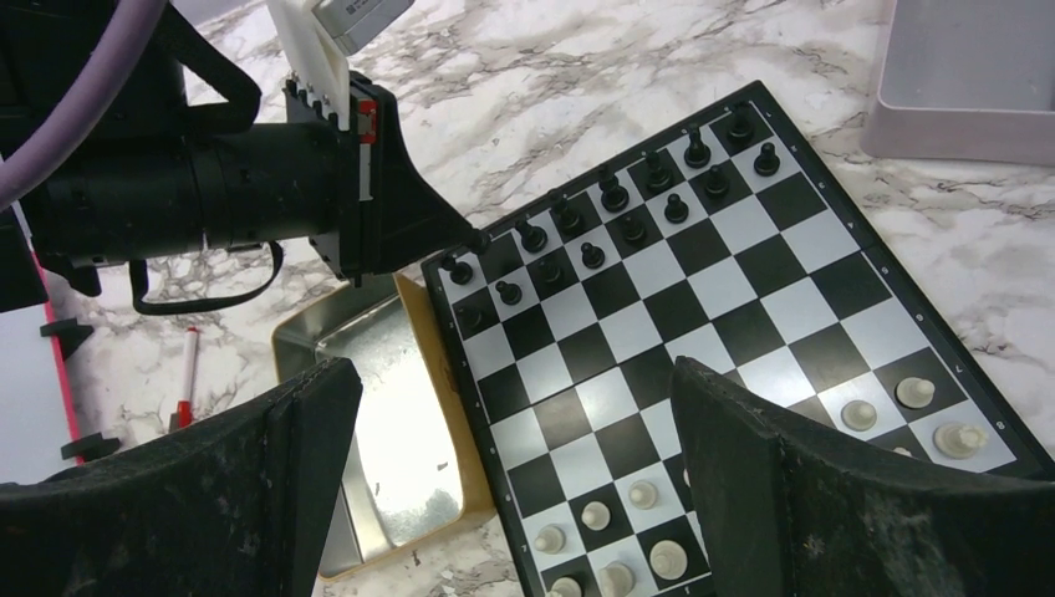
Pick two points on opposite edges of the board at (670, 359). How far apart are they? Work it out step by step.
Physical size ≈ 28.0 cm
Endpoints: (473, 427), (908, 278)
Size in pixels = √((908 - 473)² + (427 - 278)²) = 460 px
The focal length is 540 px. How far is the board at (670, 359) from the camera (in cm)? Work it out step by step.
Distance from the camera = focal length · physical size / size in pixels = 540 · 28.0 / 460 = 32.9 cm
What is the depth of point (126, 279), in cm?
58.0
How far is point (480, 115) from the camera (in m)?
0.473
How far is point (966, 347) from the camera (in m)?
0.284
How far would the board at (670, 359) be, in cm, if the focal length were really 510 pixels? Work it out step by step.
Distance from the camera = focal length · physical size / size in pixels = 510 · 28.0 / 460 = 31.0 cm
